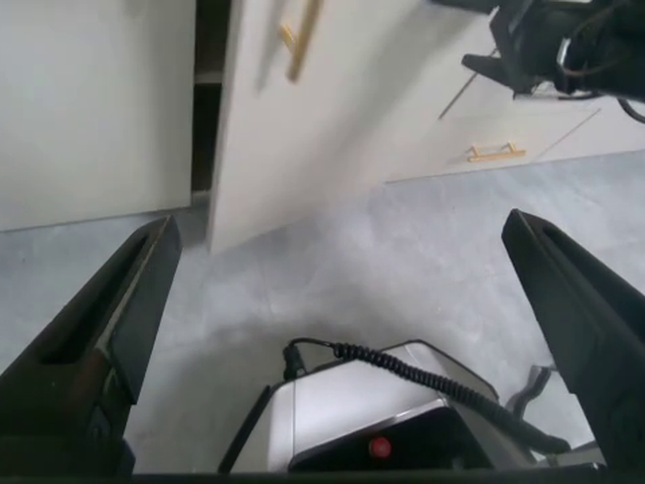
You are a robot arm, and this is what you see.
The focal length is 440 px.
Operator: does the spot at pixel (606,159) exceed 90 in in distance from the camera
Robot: Nope
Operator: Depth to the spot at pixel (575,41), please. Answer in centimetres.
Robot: Looks like 33.5 cm.
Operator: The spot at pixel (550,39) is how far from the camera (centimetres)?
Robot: It's about 35.4 cm away.
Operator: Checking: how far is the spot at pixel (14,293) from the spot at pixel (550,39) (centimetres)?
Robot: I'd say 83.4 cm.
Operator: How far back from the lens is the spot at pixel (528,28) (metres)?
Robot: It's about 0.365 m away.
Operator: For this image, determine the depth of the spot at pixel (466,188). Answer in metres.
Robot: Approximately 1.103 m.
